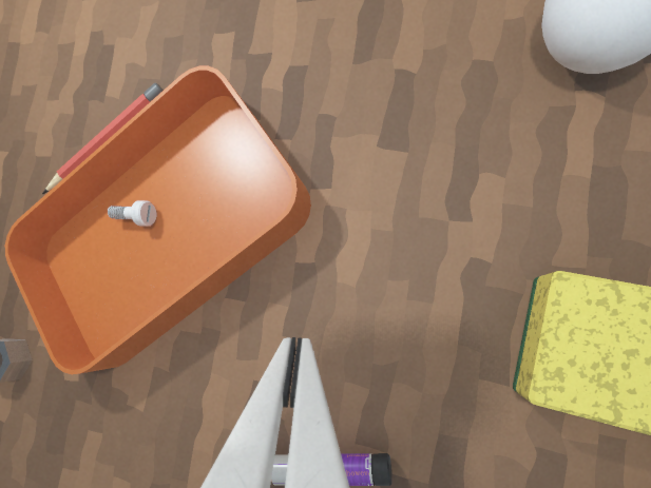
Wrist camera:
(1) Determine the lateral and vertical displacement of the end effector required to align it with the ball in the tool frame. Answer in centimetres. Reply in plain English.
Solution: Slide 15cm right and 12cm up.
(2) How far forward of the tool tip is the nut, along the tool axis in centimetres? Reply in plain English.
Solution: Close to 11cm.
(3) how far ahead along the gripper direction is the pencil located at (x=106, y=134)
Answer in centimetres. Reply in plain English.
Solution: The pencil located at (x=106, y=134): 19cm.
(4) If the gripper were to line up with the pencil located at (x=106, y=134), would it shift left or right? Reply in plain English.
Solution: Pretty sure it's left.
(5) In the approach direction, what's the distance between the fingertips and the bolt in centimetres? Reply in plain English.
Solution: Around 14cm forward.
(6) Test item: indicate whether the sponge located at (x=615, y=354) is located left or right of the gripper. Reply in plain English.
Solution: Right, I think.
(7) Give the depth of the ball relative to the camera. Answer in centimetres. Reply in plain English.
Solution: Roughly 17cm from the viewpoint.
